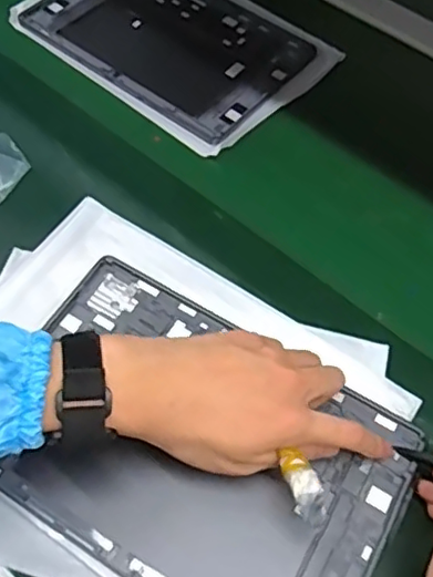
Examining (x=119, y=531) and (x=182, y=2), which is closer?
(x=119, y=531)

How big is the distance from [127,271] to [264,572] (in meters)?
0.216

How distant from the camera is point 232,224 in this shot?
50.4cm

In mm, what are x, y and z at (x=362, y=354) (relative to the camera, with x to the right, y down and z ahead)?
(102, 46, 454)

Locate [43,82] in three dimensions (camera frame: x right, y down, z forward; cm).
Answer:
(-15.8, -18.9, 57.8)

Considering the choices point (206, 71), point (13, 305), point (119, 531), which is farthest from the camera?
point (206, 71)

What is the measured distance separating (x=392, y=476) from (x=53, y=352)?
223 millimetres

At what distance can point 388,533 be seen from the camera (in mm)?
394

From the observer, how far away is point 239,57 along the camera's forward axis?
2.025ft

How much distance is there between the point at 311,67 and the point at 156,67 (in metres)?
0.151

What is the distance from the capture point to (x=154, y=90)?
23.41 inches

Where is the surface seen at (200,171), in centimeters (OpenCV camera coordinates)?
(-1.3, -10.0, 54.3)

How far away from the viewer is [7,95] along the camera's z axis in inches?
22.17

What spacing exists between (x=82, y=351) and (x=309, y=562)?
18.2 centimetres

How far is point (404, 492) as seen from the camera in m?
0.406

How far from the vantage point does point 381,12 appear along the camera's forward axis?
2.157 ft

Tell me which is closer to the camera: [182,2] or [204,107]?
[204,107]

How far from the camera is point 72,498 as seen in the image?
0.395 meters

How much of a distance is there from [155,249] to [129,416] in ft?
0.532

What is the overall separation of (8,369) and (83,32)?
1.403ft

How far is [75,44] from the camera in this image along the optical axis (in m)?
0.621

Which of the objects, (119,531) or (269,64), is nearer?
(119,531)

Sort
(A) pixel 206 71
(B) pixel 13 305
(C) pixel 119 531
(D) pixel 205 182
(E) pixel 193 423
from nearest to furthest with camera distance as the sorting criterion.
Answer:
(E) pixel 193 423 < (C) pixel 119 531 < (B) pixel 13 305 < (D) pixel 205 182 < (A) pixel 206 71
